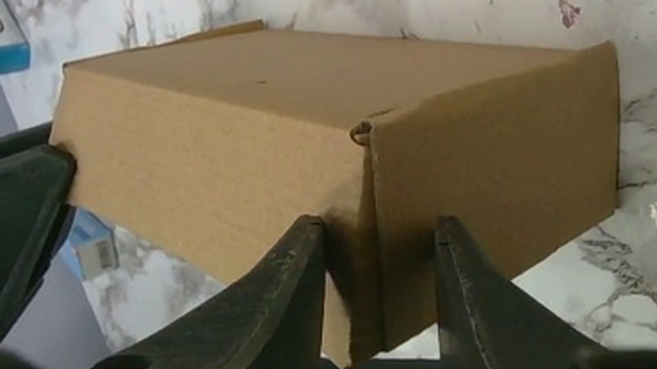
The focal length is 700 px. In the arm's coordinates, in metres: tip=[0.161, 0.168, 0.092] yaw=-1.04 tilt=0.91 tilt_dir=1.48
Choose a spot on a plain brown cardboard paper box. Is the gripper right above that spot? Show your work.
Plain brown cardboard paper box: at (212, 138)
Spot straight below the gripper: (384, 235)
Gap right in the image ≈ -0.057 m
Gap up in the image ≈ 0.008 m
Image right, in the arm's axes = (cos(yaw), sin(yaw)) = (cos(-1.04), sin(-1.04)) = (0.506, -0.862)
Image up, in the arm's axes = (-sin(yaw), cos(yaw)) = (0.862, 0.506)
Move = gap right × image right + gap up × image up = -0.057 × (0.506, -0.862) + 0.008 × (0.862, 0.506) = (-0.022, 0.053) m
Goal = tip + move = (0.161, 0.168) + (-0.022, 0.053) = (0.139, 0.221) m
Length of the move = √((-0.022)² + 0.053²) = 0.057 m
Lined up (within 0.02 m)? 0.057 ≥ 0.02, so no
